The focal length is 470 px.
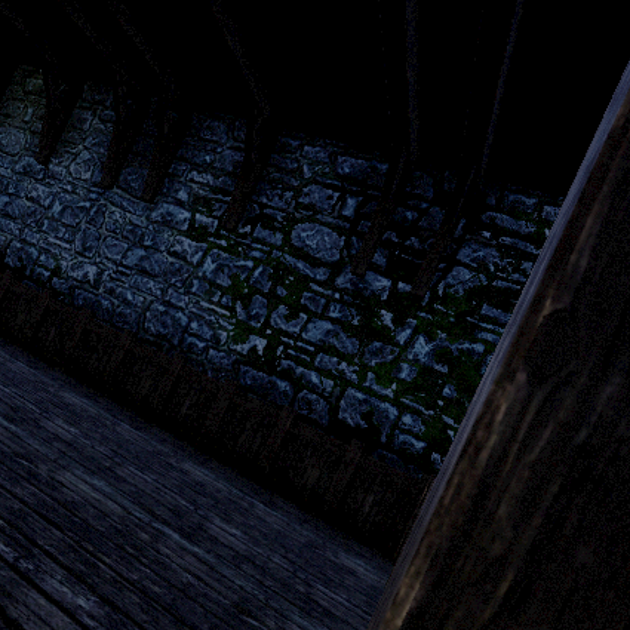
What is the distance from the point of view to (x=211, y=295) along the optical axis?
294 inches

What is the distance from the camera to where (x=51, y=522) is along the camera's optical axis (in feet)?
8.45

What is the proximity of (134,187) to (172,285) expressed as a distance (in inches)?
81.9

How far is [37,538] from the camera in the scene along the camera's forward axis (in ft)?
7.60

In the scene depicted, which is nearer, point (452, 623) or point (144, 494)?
point (452, 623)

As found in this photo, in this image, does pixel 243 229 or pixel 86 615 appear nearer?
pixel 86 615

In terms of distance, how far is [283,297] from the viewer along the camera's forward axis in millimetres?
7209

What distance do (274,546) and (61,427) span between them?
2.40m

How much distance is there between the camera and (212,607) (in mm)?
2533

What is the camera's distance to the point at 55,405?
5091 mm

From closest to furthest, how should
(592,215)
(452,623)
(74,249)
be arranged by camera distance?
1. (452,623)
2. (592,215)
3. (74,249)

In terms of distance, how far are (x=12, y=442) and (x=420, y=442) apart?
15.6 ft

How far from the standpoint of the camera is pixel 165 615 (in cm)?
222

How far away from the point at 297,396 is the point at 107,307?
12.2 feet

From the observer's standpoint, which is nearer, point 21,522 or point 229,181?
point 21,522

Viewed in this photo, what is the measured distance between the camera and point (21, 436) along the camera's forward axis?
12.0 feet

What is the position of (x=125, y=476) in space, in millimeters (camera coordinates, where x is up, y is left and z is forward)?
(-1428, 1678, 3915)

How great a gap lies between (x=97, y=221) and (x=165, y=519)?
6.51 metres

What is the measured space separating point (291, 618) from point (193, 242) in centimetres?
613

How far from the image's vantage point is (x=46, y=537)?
238 centimetres

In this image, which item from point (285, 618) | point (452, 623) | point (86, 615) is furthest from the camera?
point (285, 618)

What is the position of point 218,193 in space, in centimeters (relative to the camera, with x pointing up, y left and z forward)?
(199, 161, 793)

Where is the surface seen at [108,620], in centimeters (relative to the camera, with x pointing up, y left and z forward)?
(-141, 95, 197)
